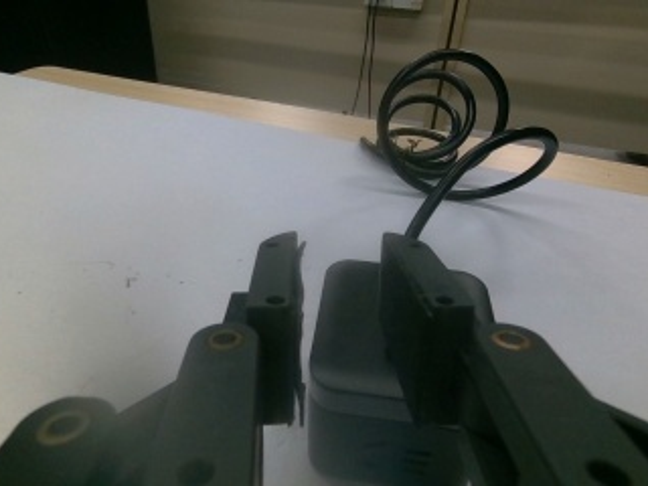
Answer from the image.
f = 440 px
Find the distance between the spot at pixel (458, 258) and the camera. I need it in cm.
Its depth is about 26.6 cm.
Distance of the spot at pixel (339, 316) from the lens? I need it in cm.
15.0 cm, roughly.
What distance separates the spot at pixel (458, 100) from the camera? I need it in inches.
About 54.4 in from the camera.
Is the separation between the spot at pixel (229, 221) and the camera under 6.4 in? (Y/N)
N
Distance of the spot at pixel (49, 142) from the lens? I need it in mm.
Roughly 373 mm from the viewpoint.
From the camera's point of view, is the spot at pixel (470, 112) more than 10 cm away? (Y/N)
Y
